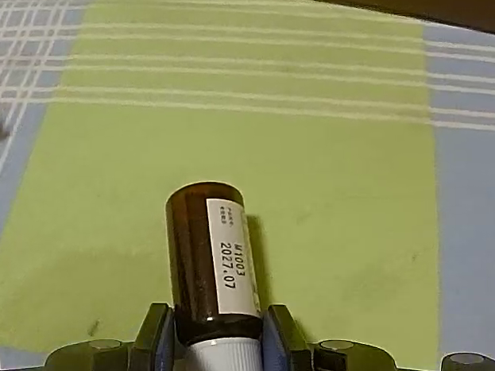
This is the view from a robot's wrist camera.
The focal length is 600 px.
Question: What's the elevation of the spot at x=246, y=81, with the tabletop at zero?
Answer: Its height is 0.0 centimetres.

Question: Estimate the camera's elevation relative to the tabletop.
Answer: The camera is at 17.3 centimetres.

